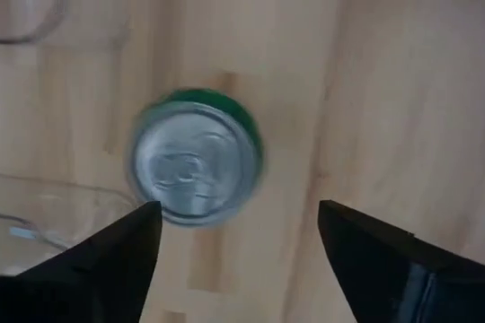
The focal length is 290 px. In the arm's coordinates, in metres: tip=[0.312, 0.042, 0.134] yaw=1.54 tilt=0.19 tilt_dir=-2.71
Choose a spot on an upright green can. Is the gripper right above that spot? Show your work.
Upright green can: at (196, 161)
Spot straight below the gripper: (237, 203)
Gap right in the picture ≈ -0.017 m
Gap up in the picture ≈ 0.017 m
Picture right, in the arm's axes = (cos(yaw), sin(yaw)) = (cos(1.54), sin(1.54)) = (0.031, 1.000)
Picture up, in the arm's axes = (-sin(yaw), cos(yaw)) = (-1.000, 0.031)
Move = gap right · picture right + gap up · picture up = -0.017 · (0.031, 1.000) + 0.017 · (-1.000, 0.031) = (-0.018, -0.016) m
Target = tip + move = (0.312, 0.042) + (-0.018, -0.016) = (0.294, 0.026) m
Length of the move = √((-0.018)² + (-0.016)²) = 0.024 m
Lined up (within 0.02 m)? 0.024 ≥ 0.02, so no
